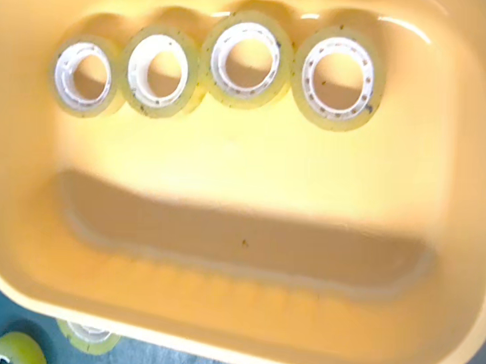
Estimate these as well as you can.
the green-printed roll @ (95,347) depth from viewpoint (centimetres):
26.6
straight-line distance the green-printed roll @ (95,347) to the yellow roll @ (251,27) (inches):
7.6
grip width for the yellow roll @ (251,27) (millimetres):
47
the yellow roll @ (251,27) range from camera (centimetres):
22.6
